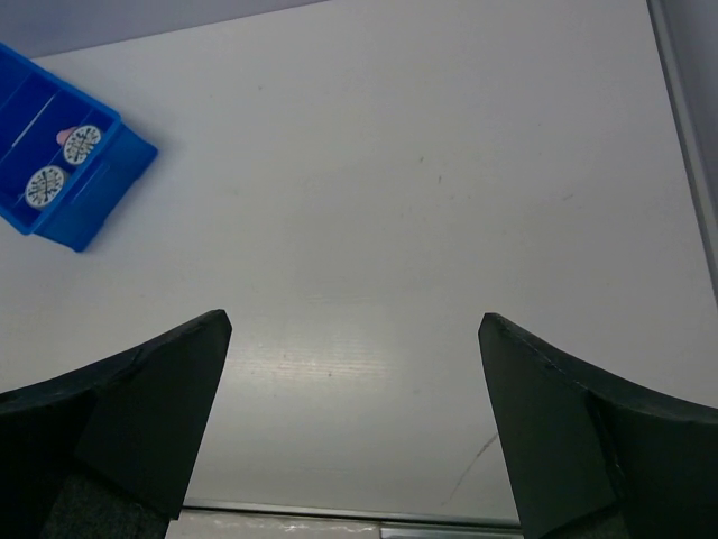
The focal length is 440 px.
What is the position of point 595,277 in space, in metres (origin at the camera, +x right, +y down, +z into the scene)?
(0.240, 0.012, 0.465)

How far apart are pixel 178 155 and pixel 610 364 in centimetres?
61.8

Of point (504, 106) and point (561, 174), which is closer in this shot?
point (561, 174)

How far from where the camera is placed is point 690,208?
464mm

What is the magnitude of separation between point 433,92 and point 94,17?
0.58 meters

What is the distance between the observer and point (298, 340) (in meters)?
0.52

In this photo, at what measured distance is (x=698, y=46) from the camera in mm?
501

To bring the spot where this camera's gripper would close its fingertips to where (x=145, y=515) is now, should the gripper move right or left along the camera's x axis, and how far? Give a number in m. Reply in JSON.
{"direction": "left", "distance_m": 0.045}

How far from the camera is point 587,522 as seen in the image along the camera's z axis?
0.08m

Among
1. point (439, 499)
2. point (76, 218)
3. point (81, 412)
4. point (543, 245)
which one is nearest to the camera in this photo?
point (81, 412)

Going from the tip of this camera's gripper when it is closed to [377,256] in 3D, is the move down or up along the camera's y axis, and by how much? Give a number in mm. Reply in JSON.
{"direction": "up", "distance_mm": 31}

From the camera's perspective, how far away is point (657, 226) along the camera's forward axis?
0.47m

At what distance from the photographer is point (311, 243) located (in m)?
0.55

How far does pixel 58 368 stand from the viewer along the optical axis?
582mm

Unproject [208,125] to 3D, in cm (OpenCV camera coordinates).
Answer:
(-23.8, -20.9, 64.8)

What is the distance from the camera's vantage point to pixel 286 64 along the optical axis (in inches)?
25.60

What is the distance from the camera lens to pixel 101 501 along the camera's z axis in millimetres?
82

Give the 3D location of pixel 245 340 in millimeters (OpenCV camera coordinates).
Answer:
(-150, 90, 534)

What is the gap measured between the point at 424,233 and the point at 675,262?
265 mm

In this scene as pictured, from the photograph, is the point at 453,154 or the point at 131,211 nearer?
the point at 453,154

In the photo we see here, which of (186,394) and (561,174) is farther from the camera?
(561,174)

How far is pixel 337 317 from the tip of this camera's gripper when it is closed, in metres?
0.37

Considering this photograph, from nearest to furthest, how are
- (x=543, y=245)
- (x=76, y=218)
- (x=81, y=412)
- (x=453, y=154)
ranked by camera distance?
(x=81, y=412), (x=543, y=245), (x=453, y=154), (x=76, y=218)

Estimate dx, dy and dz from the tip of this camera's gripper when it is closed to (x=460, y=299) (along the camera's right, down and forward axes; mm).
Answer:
(108, 18, 342)

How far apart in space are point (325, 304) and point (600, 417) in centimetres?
46.2

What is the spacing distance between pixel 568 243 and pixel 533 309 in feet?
0.28

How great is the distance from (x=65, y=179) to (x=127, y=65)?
0.26 m
